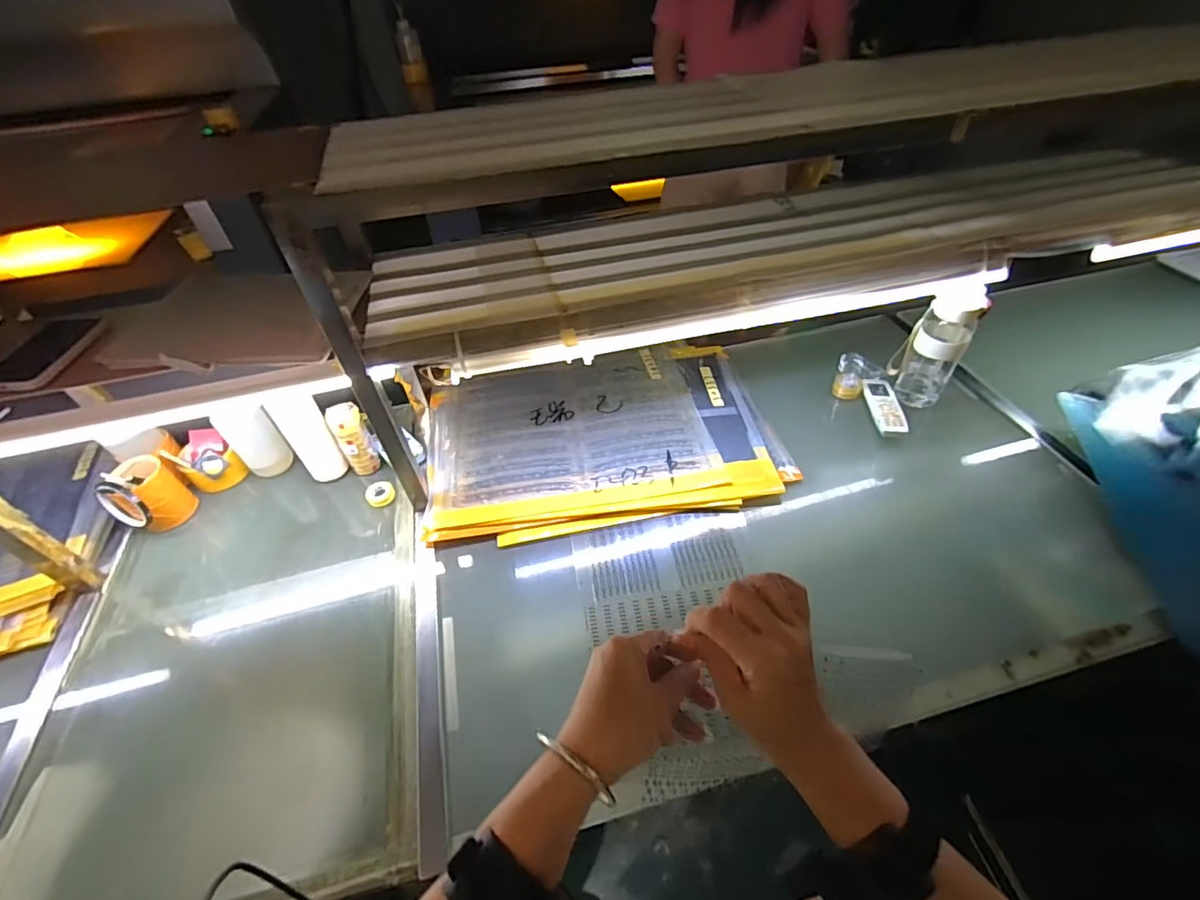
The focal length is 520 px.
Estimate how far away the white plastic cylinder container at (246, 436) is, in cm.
91.4
